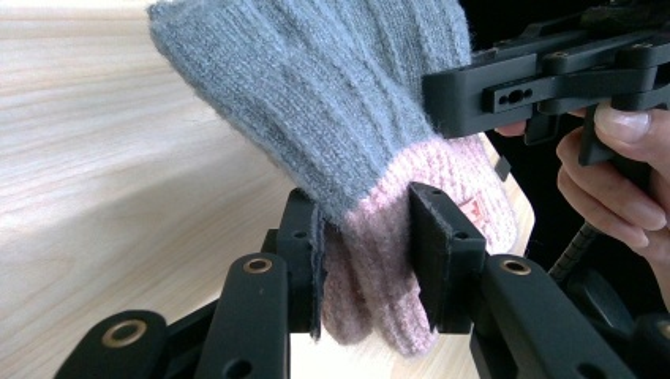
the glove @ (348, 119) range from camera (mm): 86
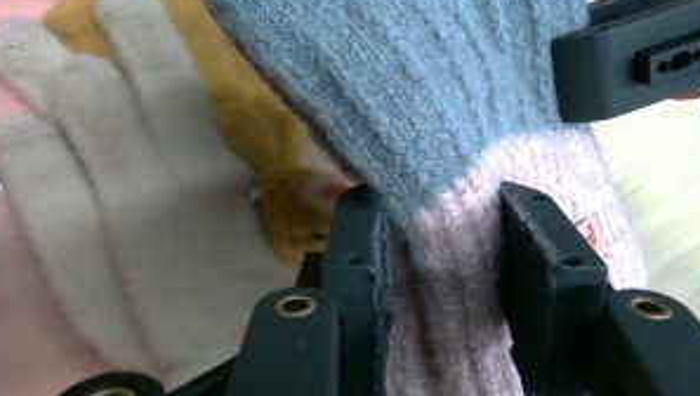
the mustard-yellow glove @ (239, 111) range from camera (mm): 194
